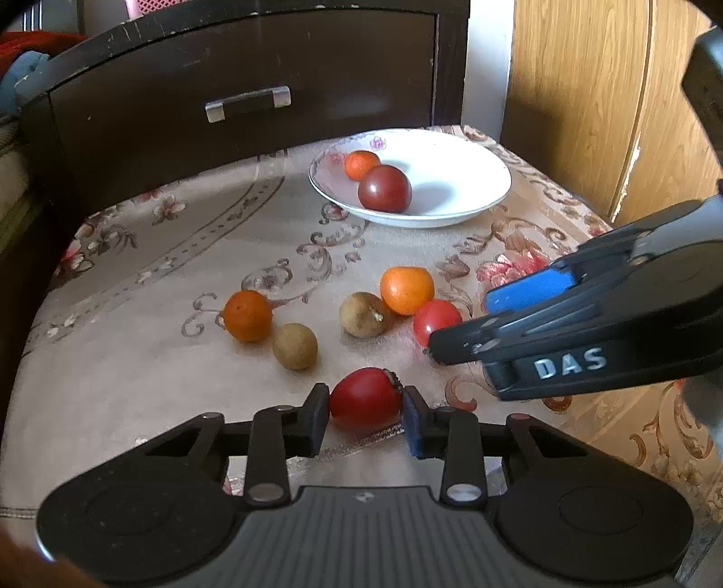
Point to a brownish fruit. column 363, row 315
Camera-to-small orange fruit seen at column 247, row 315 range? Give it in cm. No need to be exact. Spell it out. Nineteen centimetres
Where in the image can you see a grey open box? Not in the image
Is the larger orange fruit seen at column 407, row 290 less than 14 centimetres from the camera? Nope
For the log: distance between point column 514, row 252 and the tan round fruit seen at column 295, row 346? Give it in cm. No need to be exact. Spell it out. Nineteen centimetres
